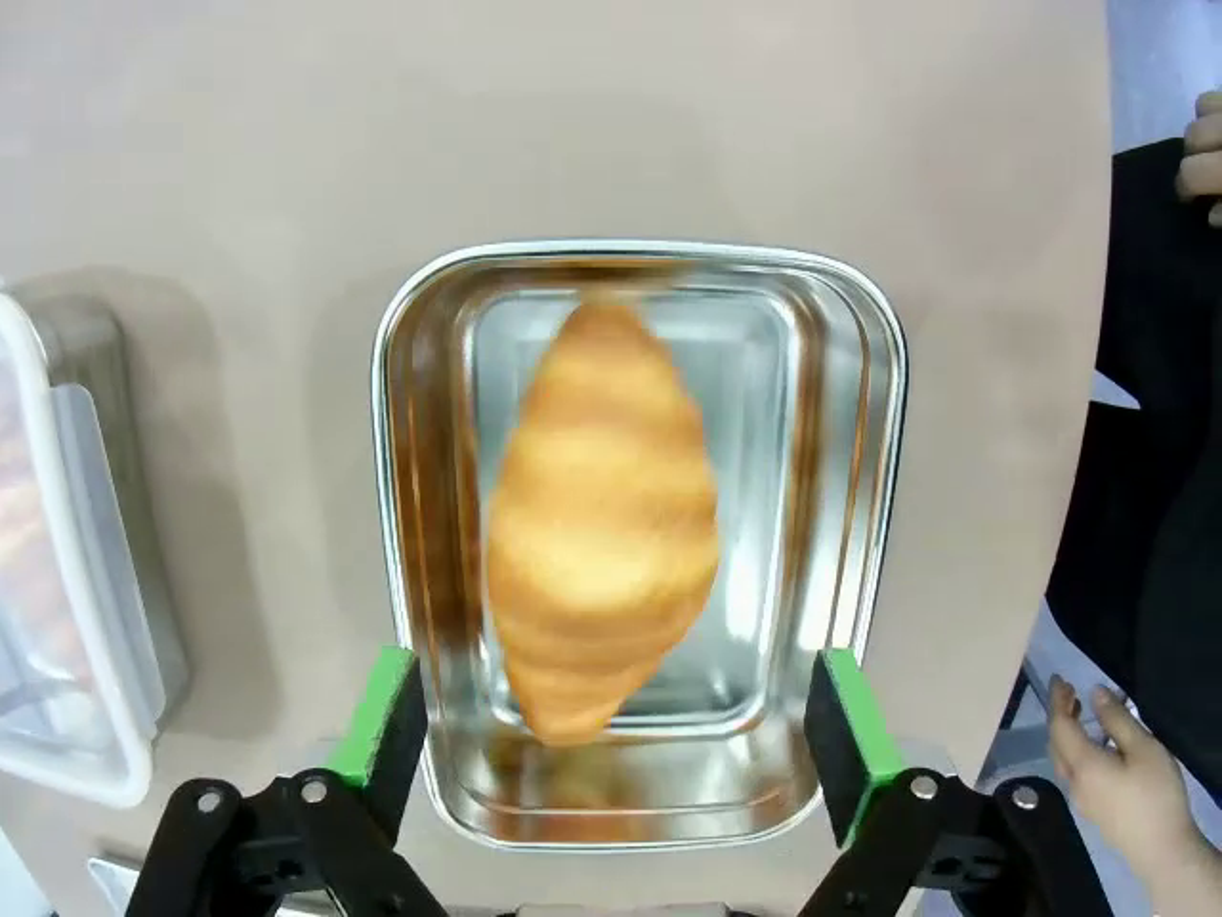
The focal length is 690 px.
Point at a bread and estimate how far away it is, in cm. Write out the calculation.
Location: (600, 511)
Opposite edges: (488, 528), (717, 518)
Span in the image = √((717 - 488)² + (528 - 518)²) = 229 px
Physical span ≈ 6.2 cm
Depth = focal length × physical span / span in the image = 690 × 6.2 / 229 = 18.7 cm
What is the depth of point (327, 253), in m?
0.195
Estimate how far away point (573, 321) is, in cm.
18.0
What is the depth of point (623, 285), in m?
0.196
